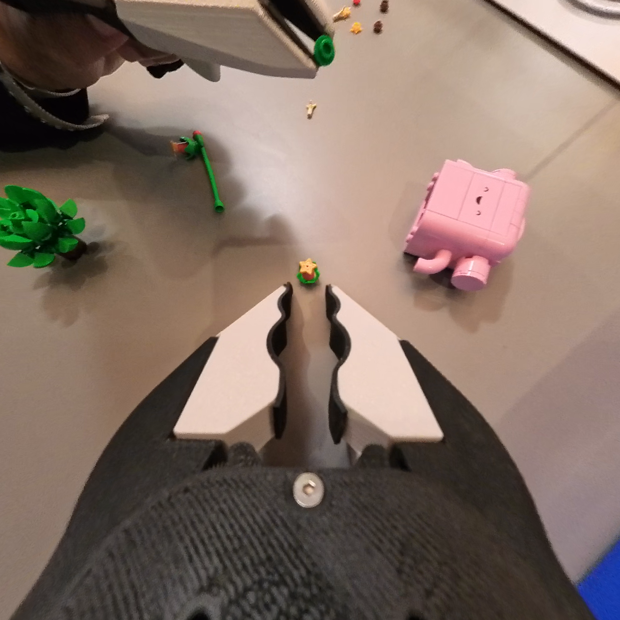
Q1. Would you say the surface at x=35, y=538 is behind the surface at x=49, y=100, depth-wise, from the camera's view?
A: No B: Yes
A1. A: No

Q2. does the surface at x=415, y=208 sit closer to the lens than the surface at x=467, y=10 does
A: Yes B: No
A2. A: Yes

Q3. Which one is more distant from the lens: the surface at x=235, y=358 or the surface at x=616, y=343?
A: the surface at x=616, y=343 B: the surface at x=235, y=358
A3. A: the surface at x=616, y=343

Q4. need distance the surface at x=35, y=538 to the surface at x=544, y=18
A: 28.6 cm B: 49.4 cm
A4. B: 49.4 cm

